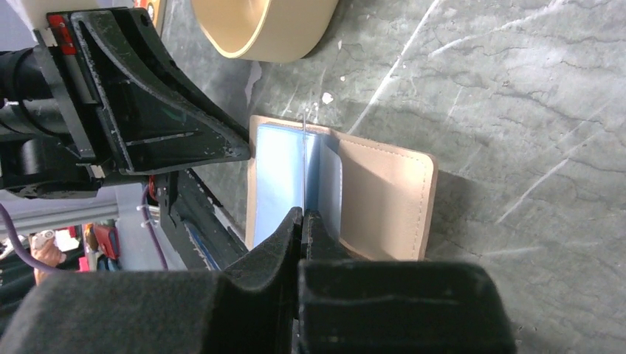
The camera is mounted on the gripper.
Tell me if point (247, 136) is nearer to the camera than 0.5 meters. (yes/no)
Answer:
yes
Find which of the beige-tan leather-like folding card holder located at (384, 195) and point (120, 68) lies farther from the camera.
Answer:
point (120, 68)
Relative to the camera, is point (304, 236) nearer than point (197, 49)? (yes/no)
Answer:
yes
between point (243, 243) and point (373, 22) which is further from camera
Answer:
point (243, 243)
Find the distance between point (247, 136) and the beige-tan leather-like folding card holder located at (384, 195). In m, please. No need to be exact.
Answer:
0.14
